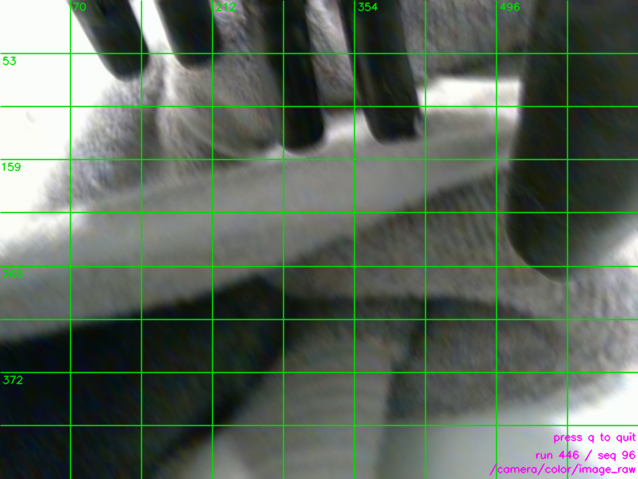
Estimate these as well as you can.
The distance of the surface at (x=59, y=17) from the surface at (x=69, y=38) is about 0.02m.
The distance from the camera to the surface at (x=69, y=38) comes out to 0.60m.
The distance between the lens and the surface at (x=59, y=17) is 0.59m.
